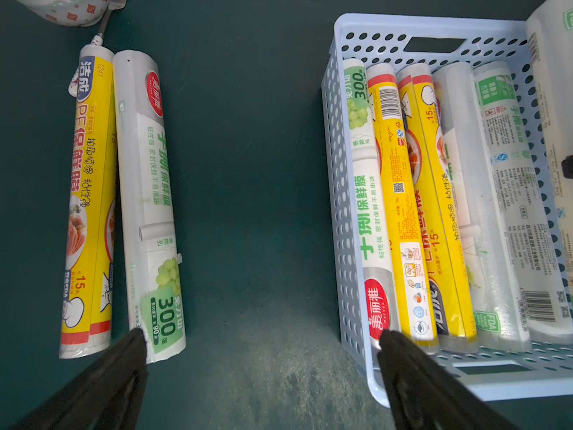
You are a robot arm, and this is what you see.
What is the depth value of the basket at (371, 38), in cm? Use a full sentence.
The camera is separated from the basket at (371, 38) by 26.6 centimeters.
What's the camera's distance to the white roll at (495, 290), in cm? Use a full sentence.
From the lens, the white roll at (495, 290) is about 23.9 centimeters away.
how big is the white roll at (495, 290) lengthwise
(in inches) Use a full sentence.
The physical length of the white roll at (495, 290) comes to roughly 11.6 inches.
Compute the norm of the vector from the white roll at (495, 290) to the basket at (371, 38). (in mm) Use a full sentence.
Going straight from the white roll at (495, 290) to the basket at (371, 38) covers 278 millimeters.
